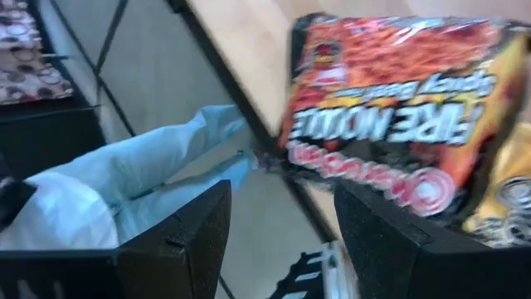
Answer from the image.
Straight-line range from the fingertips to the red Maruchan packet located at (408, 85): 8.2 cm.
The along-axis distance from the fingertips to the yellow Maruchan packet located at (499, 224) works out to 2.4 cm.
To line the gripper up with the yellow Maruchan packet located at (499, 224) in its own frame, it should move 11.6 cm right and 3.2 cm down.
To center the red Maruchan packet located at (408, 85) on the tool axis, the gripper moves 6.2 cm right and 3.8 cm up.
